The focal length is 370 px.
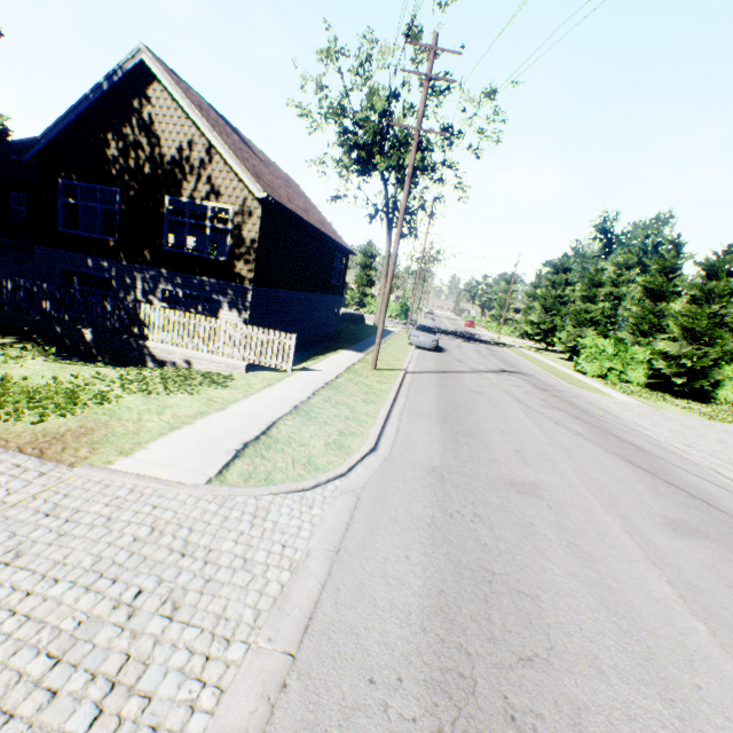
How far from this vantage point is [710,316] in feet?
74.5

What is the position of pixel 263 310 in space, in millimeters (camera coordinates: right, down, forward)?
(-4479, -2427, 16016)

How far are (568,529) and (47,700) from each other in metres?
6.26

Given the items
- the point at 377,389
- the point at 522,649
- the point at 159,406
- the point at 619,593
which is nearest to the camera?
the point at 522,649

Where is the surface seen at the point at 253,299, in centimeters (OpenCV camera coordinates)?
(-458, -272, 1488)

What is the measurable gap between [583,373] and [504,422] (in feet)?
70.8

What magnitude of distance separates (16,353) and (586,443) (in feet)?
50.2

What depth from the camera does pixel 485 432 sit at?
9828 mm

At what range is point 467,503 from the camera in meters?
5.98

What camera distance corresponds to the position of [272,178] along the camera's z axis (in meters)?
18.0

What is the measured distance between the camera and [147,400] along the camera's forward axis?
783cm

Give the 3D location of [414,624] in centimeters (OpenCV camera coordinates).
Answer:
(46, 249, 354)

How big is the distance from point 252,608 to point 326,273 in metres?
22.1

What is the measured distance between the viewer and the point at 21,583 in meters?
3.20

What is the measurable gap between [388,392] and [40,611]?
9473 mm

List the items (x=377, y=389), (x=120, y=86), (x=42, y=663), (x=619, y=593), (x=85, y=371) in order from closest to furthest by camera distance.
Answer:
(x=42, y=663), (x=619, y=593), (x=85, y=371), (x=377, y=389), (x=120, y=86)

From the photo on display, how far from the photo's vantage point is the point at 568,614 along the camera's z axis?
4.03 m

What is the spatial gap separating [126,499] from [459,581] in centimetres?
413

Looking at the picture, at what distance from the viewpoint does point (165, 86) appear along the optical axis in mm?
13883

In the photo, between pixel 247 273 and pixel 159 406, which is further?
pixel 247 273

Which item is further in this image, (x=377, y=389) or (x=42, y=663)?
(x=377, y=389)

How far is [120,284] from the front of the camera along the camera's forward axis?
15562mm

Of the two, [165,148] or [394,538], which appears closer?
[394,538]
